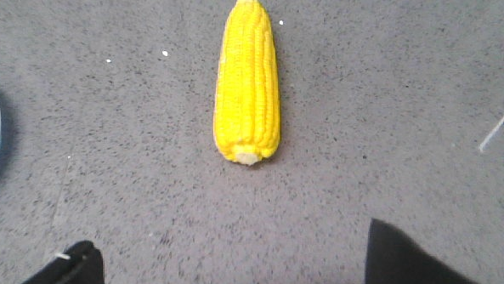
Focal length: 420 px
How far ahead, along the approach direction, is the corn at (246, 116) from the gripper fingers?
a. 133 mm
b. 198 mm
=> b. 198 mm
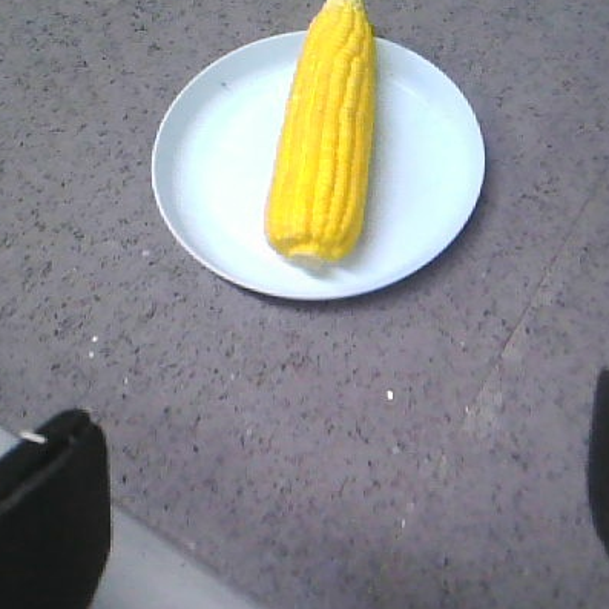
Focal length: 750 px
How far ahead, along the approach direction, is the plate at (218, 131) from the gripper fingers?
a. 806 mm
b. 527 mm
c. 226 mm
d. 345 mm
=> d. 345 mm
